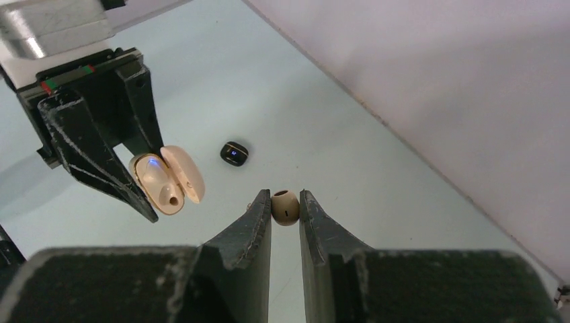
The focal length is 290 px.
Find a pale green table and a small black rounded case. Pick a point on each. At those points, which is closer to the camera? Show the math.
Pale green table: at (201, 81), depth: about 66.5 cm
Small black rounded case: at (234, 153), depth: about 58.4 cm
Comparison: 58.4 < 66.5
Closer: small black rounded case
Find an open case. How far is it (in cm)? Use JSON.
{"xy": [167, 178], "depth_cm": 22.3}
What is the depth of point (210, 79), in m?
0.672
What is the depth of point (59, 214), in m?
0.490
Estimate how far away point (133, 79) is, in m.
0.201
